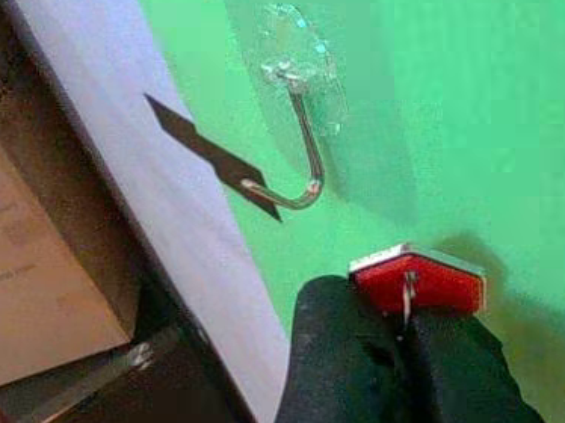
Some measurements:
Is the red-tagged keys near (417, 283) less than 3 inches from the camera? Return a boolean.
false
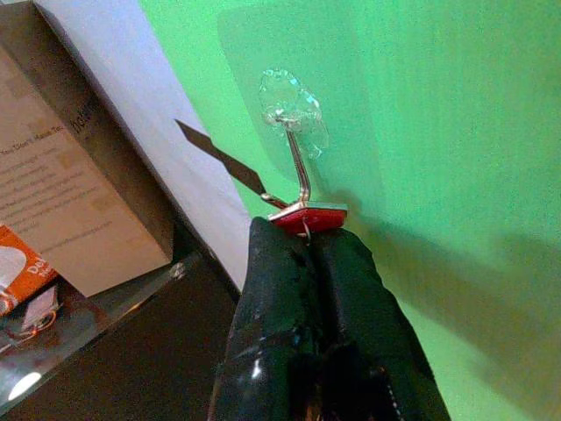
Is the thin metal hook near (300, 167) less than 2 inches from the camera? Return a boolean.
false
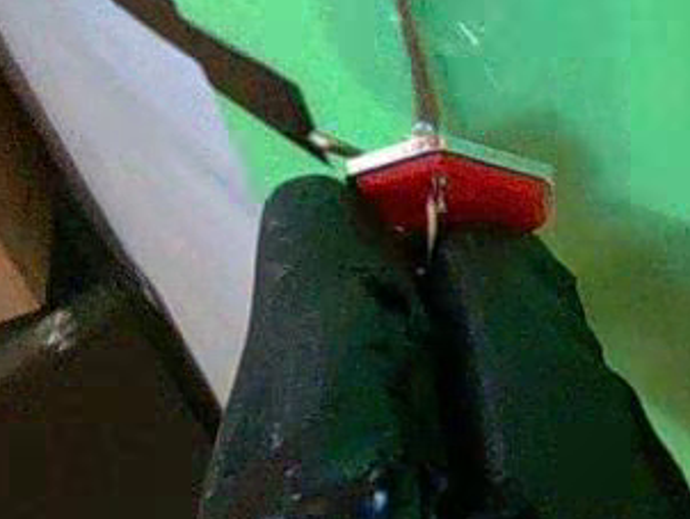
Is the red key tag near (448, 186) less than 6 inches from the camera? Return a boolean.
true
